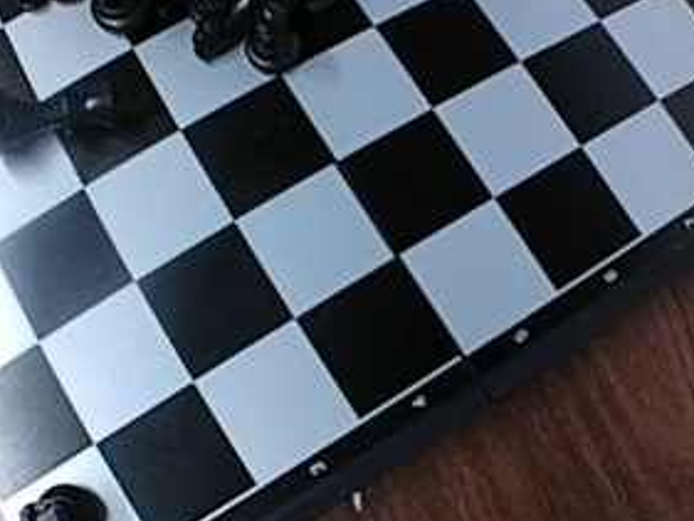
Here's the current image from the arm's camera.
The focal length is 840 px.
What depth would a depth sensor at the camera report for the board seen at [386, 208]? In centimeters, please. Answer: 22.9 cm.
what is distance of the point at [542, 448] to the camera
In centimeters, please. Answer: 23.1 cm.
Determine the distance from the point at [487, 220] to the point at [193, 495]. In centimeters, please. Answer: 10.8 cm.
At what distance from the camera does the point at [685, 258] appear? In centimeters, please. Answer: 23.1 cm.
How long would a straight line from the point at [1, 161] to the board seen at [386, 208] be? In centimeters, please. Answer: 11.2 cm.
